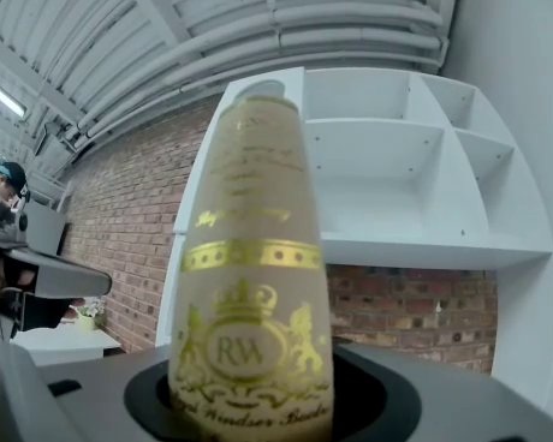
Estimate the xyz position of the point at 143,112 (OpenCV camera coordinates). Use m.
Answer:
(-1.286, -1.124, 1.449)

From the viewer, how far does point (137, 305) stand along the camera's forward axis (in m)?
0.722

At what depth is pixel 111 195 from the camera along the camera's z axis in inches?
45.93

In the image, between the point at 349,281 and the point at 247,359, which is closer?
the point at 247,359

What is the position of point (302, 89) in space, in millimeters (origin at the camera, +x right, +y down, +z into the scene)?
(82, -415, 517)

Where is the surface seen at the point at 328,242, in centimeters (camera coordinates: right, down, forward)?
(10.4, 4.0, 35.0)

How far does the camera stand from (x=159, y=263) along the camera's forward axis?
0.784 metres

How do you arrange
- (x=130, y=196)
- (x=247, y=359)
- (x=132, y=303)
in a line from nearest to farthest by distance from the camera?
(x=247, y=359) → (x=132, y=303) → (x=130, y=196)

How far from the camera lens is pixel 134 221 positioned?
3.131ft

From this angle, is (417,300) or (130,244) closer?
(417,300)

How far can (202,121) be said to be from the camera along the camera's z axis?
116.8 centimetres

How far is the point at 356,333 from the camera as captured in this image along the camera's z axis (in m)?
0.501

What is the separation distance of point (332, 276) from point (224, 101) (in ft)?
2.415

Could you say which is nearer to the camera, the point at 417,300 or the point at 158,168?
the point at 417,300

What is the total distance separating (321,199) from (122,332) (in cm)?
120.1

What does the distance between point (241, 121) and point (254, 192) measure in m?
0.047

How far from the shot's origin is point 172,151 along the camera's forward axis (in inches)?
43.89

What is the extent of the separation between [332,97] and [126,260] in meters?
1.315

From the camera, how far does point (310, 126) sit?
47.3 cm

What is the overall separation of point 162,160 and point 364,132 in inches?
47.71

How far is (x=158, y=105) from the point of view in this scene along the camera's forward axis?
140.4cm

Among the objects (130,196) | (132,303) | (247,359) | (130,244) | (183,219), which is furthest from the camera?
(130,196)
